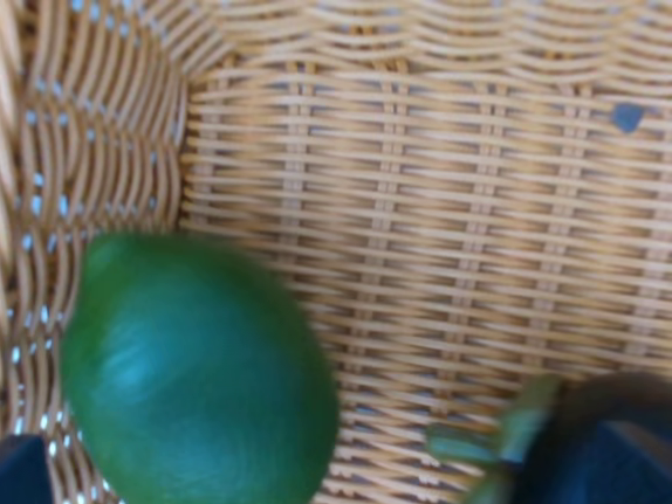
Robot self-check: advance 4 cm in gripper direction; still short of the orange-tan basket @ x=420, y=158?
Yes.

Distance the end effector must still advance to draw even with the green fruit @ x=199, y=388?
2.5 cm.

quick check: the orange-tan basket left or right of the tool tip
Right.

